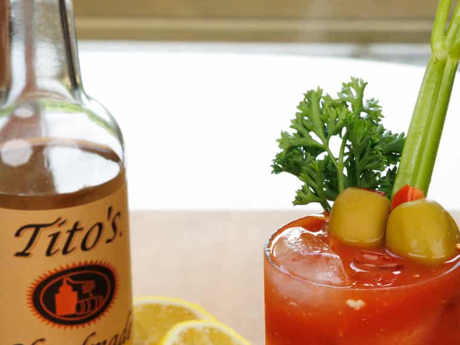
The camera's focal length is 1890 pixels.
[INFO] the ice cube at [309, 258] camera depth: 0.57 metres
